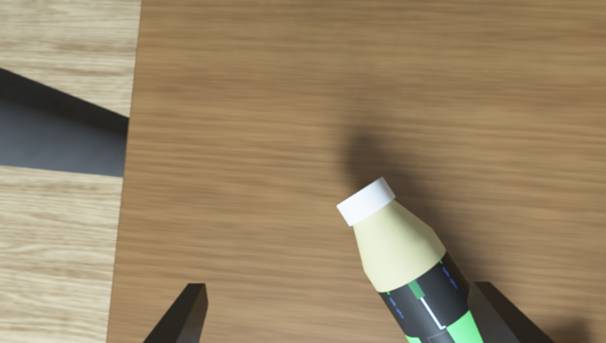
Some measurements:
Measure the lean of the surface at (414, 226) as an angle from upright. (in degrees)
43 degrees

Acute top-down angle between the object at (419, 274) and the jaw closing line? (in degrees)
58 degrees

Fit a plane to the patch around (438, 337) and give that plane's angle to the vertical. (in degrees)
68 degrees

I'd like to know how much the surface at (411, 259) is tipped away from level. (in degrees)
5 degrees

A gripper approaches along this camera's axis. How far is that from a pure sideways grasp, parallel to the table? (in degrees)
83 degrees

